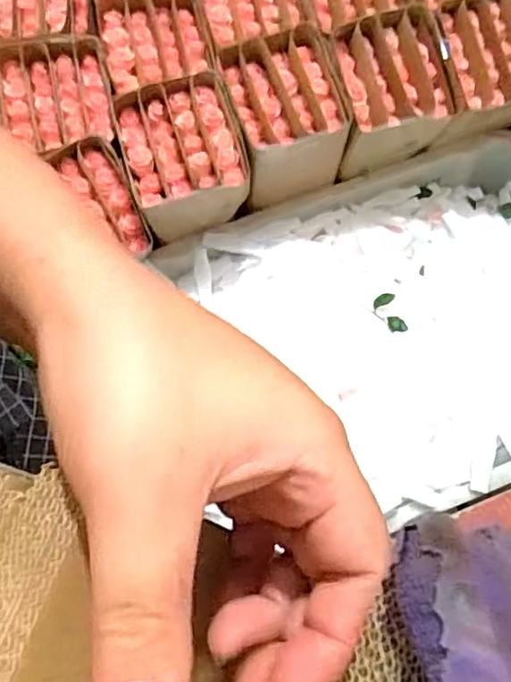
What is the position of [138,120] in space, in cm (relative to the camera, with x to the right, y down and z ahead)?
(-15.3, -28.9, 79.8)

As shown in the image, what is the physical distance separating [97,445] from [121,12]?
34.08 inches

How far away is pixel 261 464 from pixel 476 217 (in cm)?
91.0

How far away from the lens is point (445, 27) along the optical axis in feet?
2.713

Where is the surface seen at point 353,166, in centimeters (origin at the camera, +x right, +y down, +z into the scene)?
(14.7, -26.3, 91.8)

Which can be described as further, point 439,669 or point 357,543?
point 357,543

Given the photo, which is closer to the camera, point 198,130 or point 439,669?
point 439,669

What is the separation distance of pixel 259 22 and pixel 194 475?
83.7 centimetres

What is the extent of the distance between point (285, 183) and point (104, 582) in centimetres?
80.0

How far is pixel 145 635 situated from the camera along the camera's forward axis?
12.5 cm

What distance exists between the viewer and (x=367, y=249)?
911 millimetres

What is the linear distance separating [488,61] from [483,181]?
0.219m

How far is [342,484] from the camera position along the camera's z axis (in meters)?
0.149

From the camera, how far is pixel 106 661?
123 mm

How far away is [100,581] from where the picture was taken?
0.128m

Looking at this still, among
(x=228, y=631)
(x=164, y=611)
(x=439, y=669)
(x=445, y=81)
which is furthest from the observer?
(x=445, y=81)

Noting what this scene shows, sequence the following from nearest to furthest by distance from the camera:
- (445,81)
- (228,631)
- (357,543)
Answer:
1. (357,543)
2. (228,631)
3. (445,81)

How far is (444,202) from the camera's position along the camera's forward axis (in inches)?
37.96

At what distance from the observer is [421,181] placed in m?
0.964

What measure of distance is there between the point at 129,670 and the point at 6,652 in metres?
0.040

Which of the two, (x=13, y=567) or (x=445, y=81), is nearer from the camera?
(x=13, y=567)

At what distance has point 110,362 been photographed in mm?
140

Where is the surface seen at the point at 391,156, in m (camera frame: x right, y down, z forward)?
(0.208, -0.282, 0.931)
